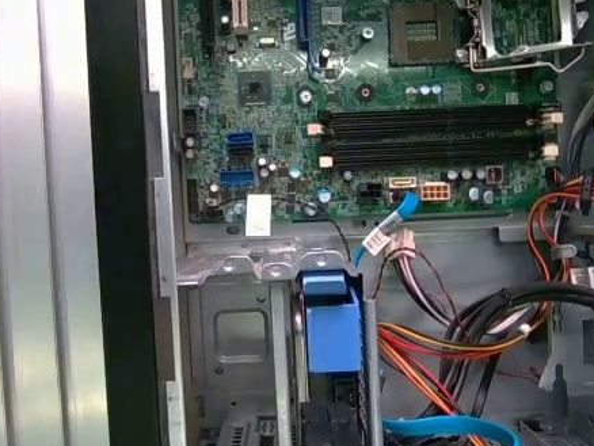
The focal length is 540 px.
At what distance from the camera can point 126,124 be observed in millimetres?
190

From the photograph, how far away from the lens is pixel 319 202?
1.142ft

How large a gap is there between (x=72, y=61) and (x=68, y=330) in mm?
185

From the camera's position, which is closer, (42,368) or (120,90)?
(120,90)

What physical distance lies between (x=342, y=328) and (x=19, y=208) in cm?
26.4

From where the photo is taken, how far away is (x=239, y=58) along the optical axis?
0.345 meters

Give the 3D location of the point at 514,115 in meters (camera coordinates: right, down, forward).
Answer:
(0.139, -0.068, 0.344)

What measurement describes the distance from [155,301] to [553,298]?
0.217 metres

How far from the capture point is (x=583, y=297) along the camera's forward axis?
282 millimetres

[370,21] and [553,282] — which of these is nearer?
[553,282]

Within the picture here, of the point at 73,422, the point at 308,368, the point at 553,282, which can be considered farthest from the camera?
the point at 73,422

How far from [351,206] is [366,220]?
0.016 meters

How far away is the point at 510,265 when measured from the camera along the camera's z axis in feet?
1.193

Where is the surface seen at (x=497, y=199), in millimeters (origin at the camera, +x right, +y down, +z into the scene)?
(130, -15, 351)

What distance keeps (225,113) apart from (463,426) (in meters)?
0.227

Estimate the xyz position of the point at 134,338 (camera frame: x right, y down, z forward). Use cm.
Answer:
(-5.8, 4.2, 19.2)

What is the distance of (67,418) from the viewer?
0.368m

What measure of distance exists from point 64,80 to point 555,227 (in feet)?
1.110

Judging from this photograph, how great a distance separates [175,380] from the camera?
199mm

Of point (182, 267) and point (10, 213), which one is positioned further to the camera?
point (10, 213)

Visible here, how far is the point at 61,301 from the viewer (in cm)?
36.7

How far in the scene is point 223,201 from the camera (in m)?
0.345

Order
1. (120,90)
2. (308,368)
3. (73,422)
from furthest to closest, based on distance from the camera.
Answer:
(73,422), (308,368), (120,90)
